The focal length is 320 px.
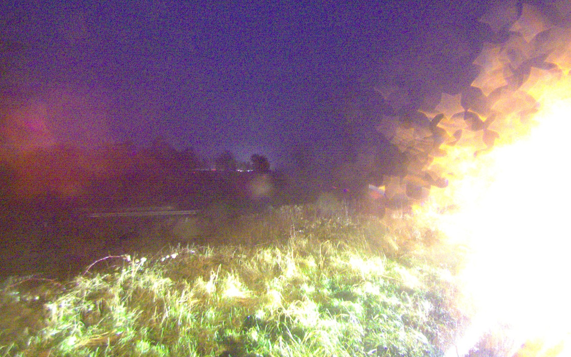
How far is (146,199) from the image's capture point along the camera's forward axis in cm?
5854

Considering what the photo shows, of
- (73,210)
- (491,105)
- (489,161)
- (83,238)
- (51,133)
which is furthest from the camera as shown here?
(491,105)

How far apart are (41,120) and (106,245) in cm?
1021

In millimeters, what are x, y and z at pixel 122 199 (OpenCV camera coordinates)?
(-30078, 3665, 58511)

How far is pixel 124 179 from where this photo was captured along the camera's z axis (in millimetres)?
78888

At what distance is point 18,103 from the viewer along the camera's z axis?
19346 mm

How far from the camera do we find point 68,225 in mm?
24358

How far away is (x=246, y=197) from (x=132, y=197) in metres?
21.8

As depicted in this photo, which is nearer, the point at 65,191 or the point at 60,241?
the point at 60,241

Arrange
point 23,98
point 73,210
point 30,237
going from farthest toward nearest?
point 73,210, point 30,237, point 23,98

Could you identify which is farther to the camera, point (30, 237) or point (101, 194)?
point (101, 194)

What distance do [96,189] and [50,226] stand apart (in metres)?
53.4

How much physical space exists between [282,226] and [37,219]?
1244 inches

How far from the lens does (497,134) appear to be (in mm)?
27928

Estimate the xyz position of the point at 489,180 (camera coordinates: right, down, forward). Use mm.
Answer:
(16702, 177, 25712)

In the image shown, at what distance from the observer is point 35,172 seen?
65899 millimetres

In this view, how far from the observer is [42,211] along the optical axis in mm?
36069

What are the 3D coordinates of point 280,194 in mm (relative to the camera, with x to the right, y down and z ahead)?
(-1077, 3207, 66917)

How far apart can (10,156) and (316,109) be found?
32827 mm

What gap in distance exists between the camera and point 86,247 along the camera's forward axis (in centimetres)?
2262

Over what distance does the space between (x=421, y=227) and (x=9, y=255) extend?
70.3ft

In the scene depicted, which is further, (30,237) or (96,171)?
(96,171)

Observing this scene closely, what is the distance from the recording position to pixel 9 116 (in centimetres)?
1756
